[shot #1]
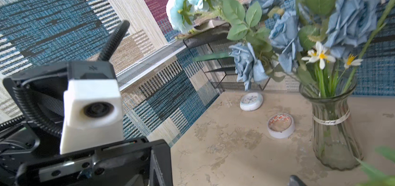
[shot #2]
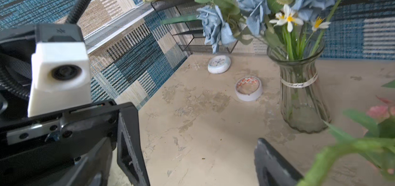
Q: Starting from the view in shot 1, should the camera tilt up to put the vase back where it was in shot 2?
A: no
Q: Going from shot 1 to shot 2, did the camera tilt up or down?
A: down
